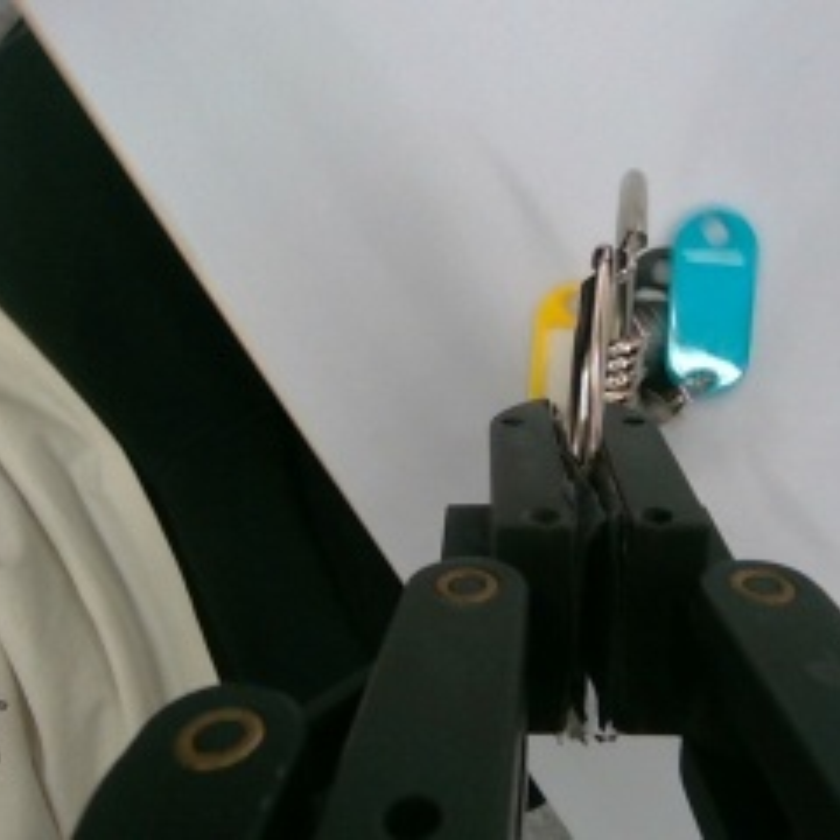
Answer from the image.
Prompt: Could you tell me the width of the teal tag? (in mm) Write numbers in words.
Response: Twenty-one millimetres.

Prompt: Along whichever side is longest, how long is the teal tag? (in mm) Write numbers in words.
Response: Forty-seven millimetres.

